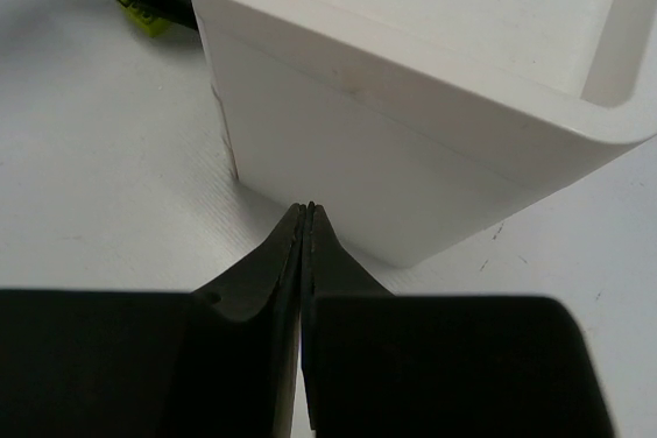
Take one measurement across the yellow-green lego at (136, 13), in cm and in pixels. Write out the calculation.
Actual size ≈ 5.0 cm
Edge pixels: (118, 2), (163, 31)
Size in pixels = √((163 − 118)² + (31 − 2)²) = 54 px
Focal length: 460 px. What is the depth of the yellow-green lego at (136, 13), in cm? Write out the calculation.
Depth = focal length × actual size / size in pixels = 460 × 5.0 / 54 = 42.6 cm
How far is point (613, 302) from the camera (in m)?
0.41
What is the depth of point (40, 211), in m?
0.39
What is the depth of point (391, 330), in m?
0.03
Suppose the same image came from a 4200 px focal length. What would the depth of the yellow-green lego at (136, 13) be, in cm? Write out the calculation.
Depth = focal length × actual size / size in pixels = 4200 × 5.0 / 54 = 388.9 cm
